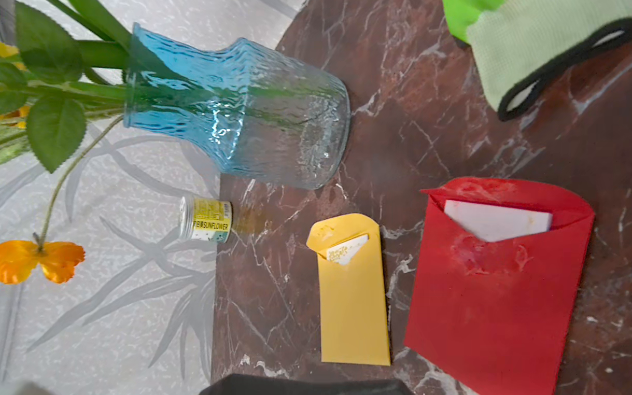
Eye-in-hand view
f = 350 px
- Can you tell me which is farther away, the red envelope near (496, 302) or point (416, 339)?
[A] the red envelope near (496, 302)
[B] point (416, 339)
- [B] point (416, 339)
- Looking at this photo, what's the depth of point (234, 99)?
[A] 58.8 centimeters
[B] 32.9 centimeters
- [B] 32.9 centimeters
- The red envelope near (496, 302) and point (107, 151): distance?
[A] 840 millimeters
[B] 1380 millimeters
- [A] 840 millimeters
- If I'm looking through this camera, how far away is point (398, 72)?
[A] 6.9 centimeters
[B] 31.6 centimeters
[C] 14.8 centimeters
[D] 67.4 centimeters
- [B] 31.6 centimeters
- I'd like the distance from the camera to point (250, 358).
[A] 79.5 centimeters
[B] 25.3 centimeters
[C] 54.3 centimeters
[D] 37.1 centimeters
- [C] 54.3 centimeters
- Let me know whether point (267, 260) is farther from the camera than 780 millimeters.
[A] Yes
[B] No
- [B] No
